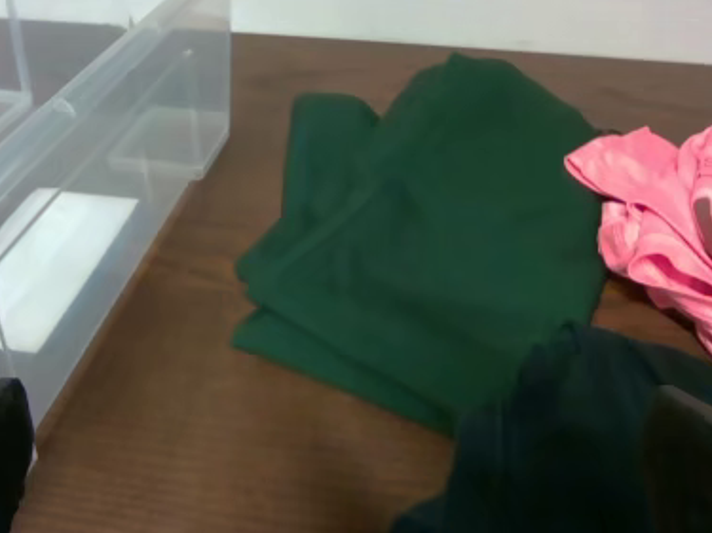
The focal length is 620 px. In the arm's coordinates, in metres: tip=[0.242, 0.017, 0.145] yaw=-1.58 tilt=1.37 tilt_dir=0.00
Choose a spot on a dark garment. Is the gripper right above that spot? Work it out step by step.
Dark garment: at (422, 266)
Going straight down, the gripper lands: below the image
Offset right in the image ≈ 0.040 m
Offset up in the image ≈ 0.181 m
Image right, in the arm's axes = (cos(yaw), sin(yaw)) = (cos(-1.58), sin(-1.58)) = (-0.009, -1.000)
Image up, in the arm's axes = (-sin(yaw), cos(yaw)) = (1.000, -0.009)
Move = offset right · image right + offset up · image up = 0.040 · (-0.009, -1.000) + 0.181 · (1.000, -0.009) = (0.181, -0.042) m
Goal = tip + move = (0.242, 0.017) + (0.181, -0.042) = (0.423, -0.025) m
Length of the move = √(0.181² + (-0.042)²) = 0.186 m
Lined up (within 0.02 m)? 0.186 ≥ 0.02, so no
